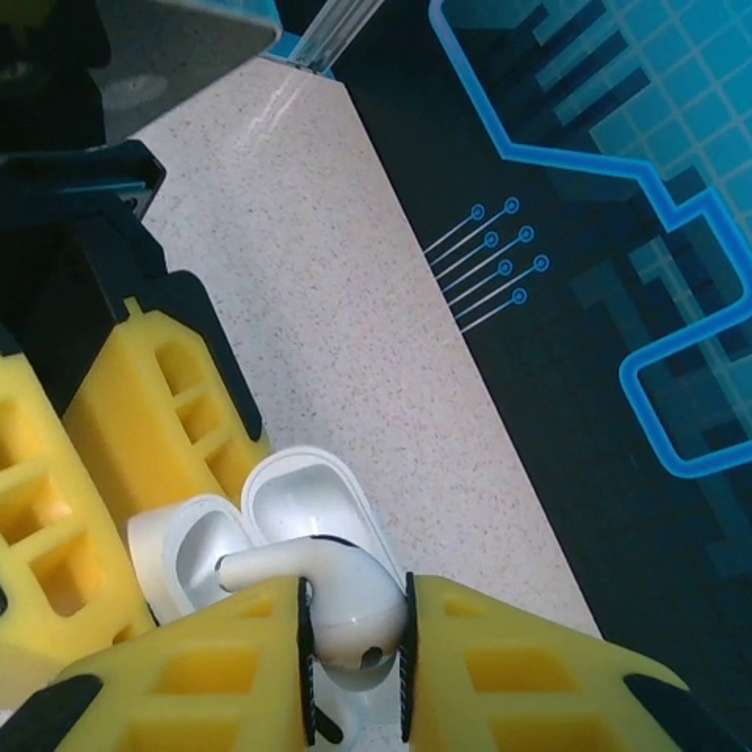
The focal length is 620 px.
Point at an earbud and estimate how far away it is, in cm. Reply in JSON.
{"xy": [357, 602], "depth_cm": 8.6}
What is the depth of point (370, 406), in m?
0.58
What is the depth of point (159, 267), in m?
0.13
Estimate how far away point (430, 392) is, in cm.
64.7
